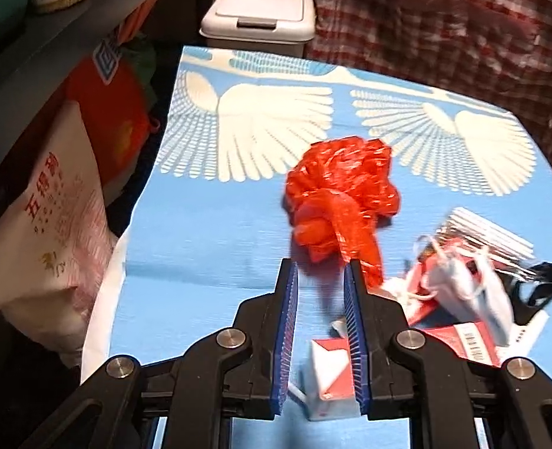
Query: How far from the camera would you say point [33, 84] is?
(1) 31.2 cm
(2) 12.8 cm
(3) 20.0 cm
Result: (3)
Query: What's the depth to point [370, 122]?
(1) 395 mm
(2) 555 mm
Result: (1)
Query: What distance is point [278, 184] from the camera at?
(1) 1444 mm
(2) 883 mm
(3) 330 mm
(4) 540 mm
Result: (3)
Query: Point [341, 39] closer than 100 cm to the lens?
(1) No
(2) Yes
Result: (2)
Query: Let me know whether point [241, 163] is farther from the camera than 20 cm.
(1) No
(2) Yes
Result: (2)
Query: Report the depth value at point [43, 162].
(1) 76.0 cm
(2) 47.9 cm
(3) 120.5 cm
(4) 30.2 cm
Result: (4)
